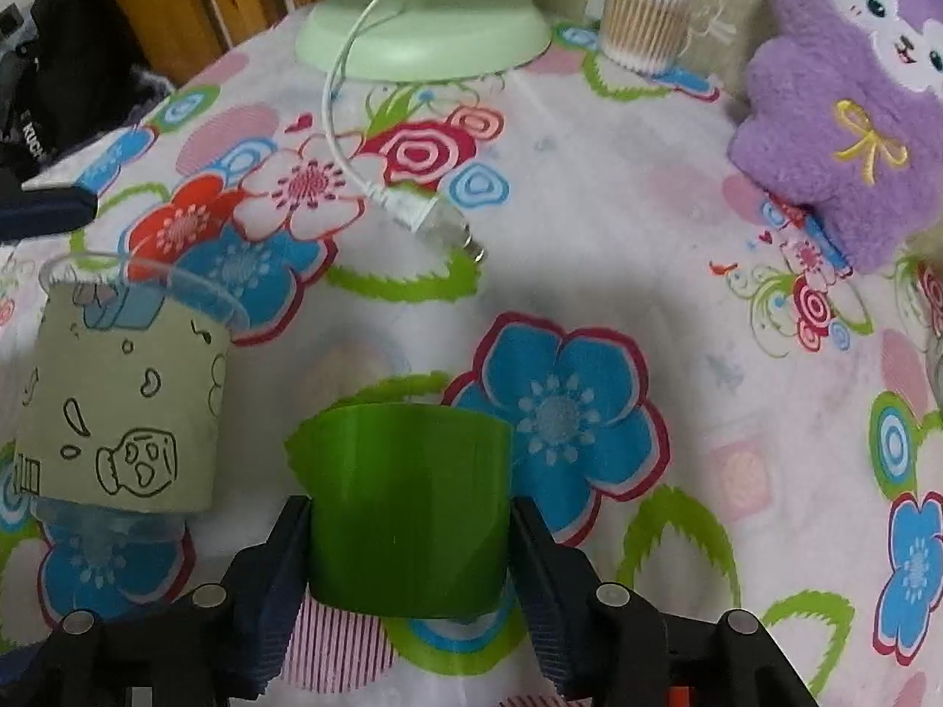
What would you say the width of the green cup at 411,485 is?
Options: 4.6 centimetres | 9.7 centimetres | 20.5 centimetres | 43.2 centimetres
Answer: 4.6 centimetres
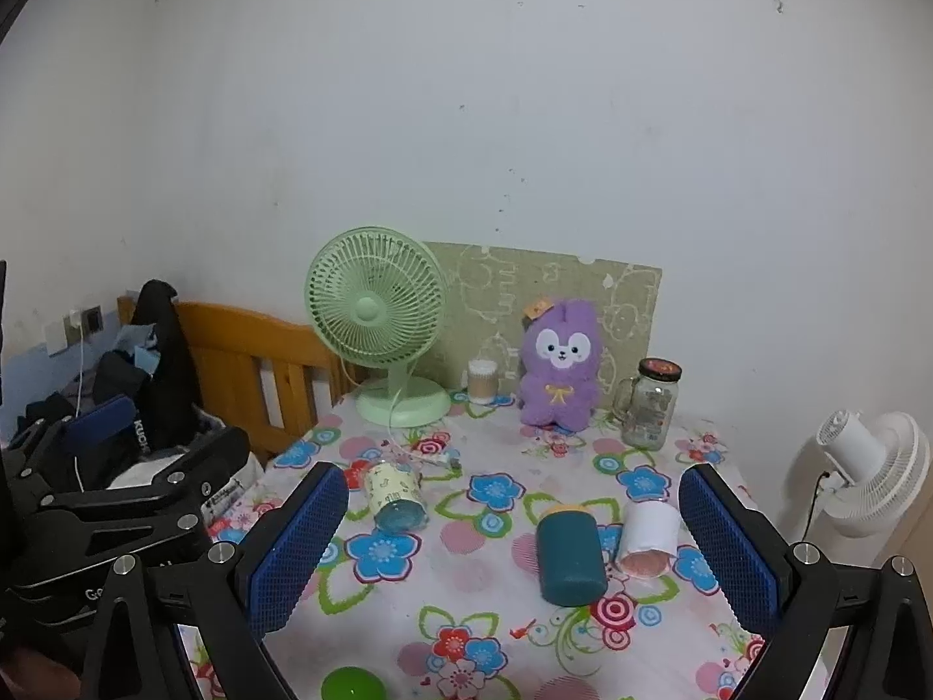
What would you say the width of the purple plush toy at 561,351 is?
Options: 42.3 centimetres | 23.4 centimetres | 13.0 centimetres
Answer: 13.0 centimetres
